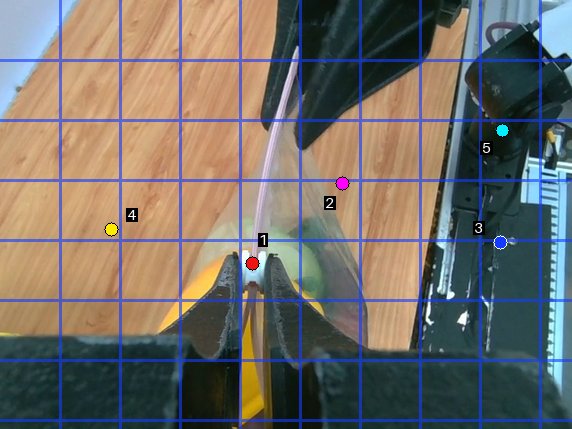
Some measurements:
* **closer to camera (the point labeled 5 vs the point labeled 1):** The point labeled 1.
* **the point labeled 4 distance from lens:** 20.3 inches.
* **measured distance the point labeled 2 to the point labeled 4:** 12.5 inches.
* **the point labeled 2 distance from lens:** 19.8 inches.
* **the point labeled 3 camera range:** 17.6 inches.
